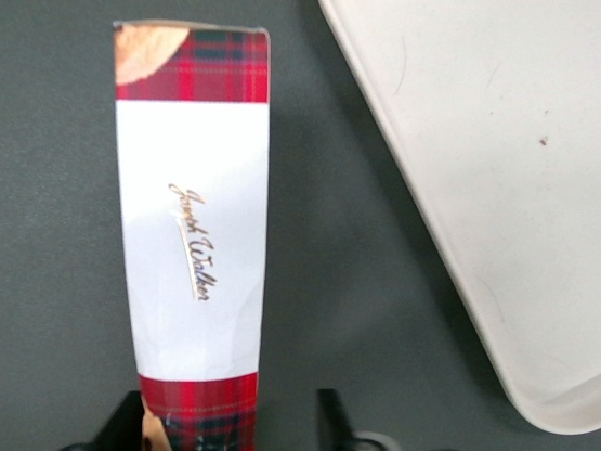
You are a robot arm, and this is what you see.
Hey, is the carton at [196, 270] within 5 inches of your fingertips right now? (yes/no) yes
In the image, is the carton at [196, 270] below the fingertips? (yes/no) no
